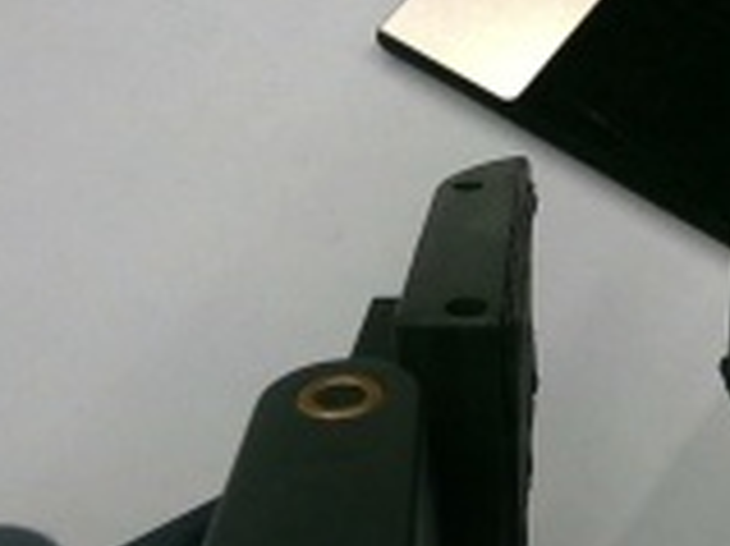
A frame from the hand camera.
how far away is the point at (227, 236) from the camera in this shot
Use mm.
169 millimetres.
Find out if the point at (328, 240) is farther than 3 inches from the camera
Yep.
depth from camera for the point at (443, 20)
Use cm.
17.9 centimetres.
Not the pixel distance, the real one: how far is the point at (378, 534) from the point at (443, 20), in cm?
13.2 centimetres.
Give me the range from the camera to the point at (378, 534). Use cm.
6.2 centimetres.
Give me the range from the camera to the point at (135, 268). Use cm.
17.0 centimetres.
